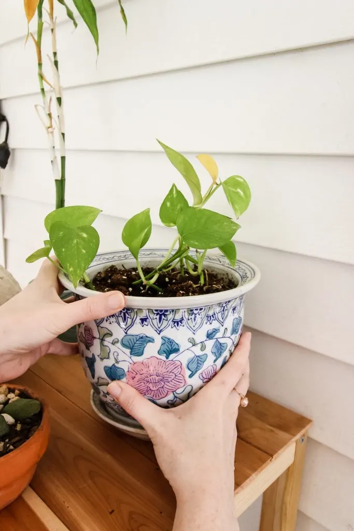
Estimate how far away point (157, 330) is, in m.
0.56
